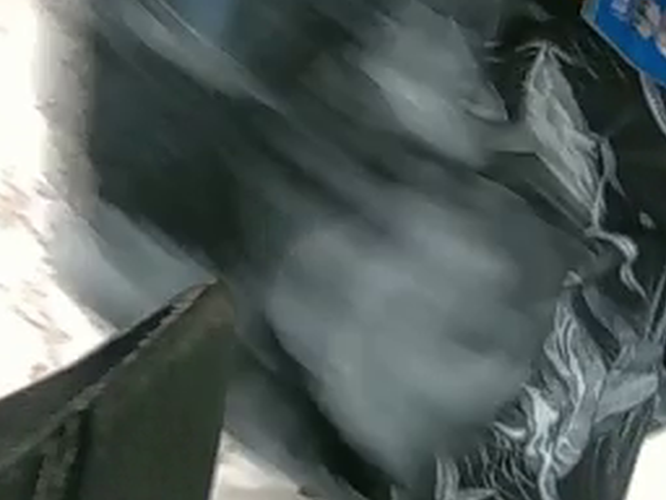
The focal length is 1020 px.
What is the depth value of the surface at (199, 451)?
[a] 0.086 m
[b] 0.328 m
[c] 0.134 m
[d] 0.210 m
[c] 0.134 m
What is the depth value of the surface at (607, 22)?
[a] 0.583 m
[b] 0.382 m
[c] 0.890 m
[b] 0.382 m
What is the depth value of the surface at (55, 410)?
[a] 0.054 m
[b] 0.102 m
[b] 0.102 m
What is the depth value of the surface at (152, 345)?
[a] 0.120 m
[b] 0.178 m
[a] 0.120 m
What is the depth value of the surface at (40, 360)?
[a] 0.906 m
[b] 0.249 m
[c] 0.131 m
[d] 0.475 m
[d] 0.475 m
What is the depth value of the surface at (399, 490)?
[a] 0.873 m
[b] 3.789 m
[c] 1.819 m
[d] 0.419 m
[d] 0.419 m
